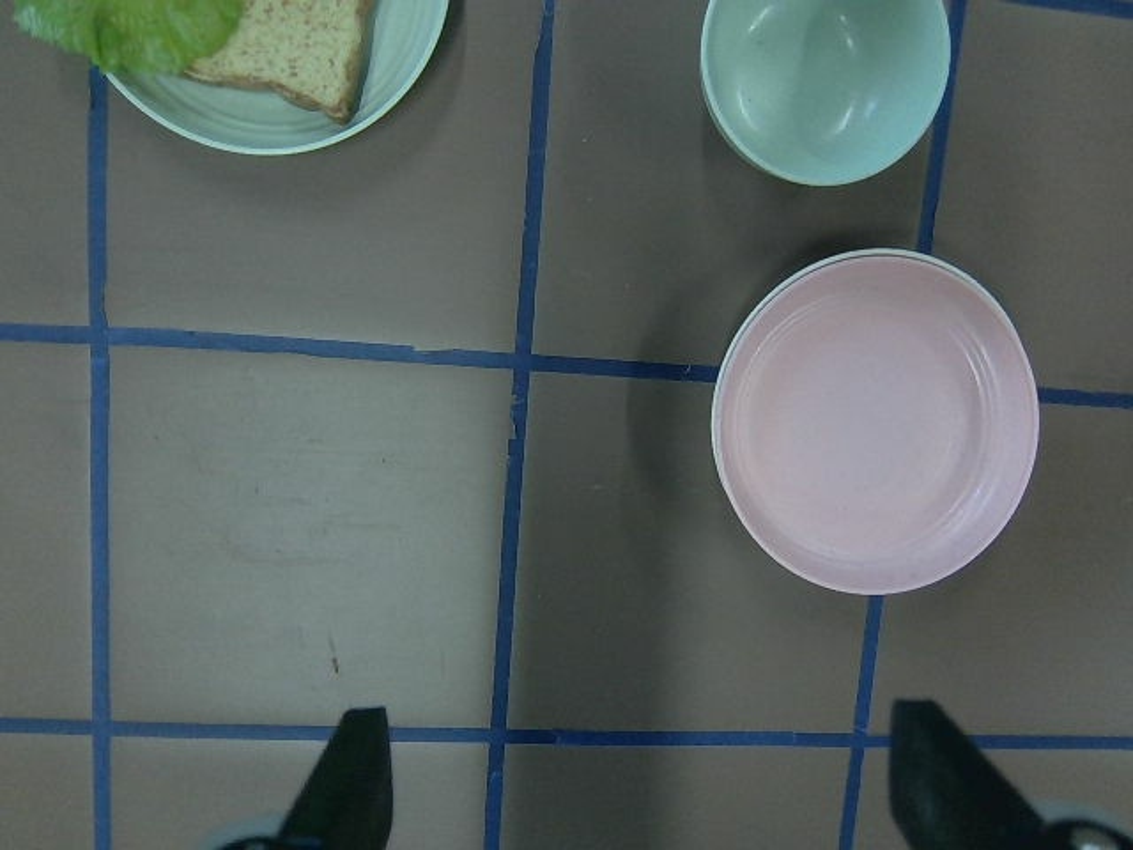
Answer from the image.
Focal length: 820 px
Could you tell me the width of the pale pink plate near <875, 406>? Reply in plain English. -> The pale pink plate near <875, 406> has a width of 0.201 m.
